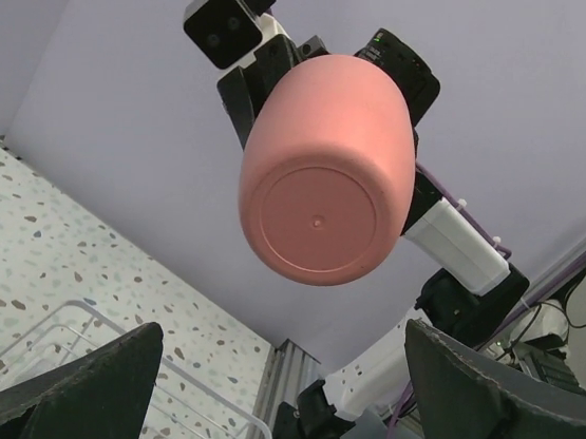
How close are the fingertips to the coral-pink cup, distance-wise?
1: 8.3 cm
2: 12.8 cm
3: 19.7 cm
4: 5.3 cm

4

